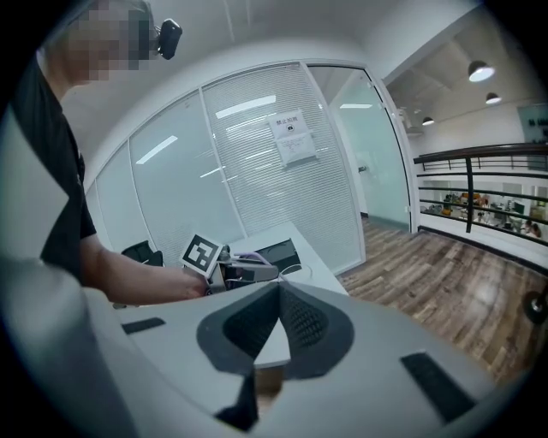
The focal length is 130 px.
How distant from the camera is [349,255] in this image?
129.2 centimetres

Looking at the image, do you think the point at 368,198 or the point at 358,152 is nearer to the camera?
the point at 358,152

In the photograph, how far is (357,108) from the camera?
1381 millimetres

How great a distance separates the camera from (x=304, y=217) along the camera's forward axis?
118.3 cm

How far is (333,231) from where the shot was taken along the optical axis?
1226 mm

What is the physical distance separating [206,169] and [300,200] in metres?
0.902

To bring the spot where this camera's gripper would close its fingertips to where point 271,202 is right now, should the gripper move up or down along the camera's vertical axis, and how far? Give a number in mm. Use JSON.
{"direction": "up", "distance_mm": 188}

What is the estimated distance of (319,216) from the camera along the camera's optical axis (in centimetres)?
119.1

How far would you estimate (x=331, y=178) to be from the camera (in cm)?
113.4

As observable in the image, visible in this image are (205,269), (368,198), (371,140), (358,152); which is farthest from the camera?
(368,198)

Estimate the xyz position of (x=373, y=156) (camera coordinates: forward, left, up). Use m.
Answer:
(1.571, -1.462, 0.914)

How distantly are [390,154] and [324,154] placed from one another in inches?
43.60

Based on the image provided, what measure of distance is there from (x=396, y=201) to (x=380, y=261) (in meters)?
0.948

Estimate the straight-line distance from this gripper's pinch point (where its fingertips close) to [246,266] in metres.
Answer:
0.143

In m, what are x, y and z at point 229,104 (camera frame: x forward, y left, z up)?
(0.951, 0.453, 1.071)

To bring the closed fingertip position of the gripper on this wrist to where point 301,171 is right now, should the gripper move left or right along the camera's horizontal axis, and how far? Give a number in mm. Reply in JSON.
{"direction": "right", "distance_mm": 232}

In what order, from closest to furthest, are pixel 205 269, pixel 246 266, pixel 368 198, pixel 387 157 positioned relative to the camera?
pixel 205 269 → pixel 246 266 → pixel 387 157 → pixel 368 198

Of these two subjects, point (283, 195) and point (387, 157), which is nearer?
point (283, 195)

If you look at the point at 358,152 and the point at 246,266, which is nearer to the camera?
the point at 246,266

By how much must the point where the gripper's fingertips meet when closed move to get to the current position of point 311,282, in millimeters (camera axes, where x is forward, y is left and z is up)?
(256, -112, -147)

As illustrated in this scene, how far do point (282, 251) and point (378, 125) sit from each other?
2033 mm

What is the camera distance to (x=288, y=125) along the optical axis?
101.8 centimetres

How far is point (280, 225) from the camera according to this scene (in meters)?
1.151

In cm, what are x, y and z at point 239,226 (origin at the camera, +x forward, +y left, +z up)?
(116.0, 34.6, -8.2)

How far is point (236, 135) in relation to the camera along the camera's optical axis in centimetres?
101.5

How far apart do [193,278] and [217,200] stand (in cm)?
102.5

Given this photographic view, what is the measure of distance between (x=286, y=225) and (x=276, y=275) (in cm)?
84.3
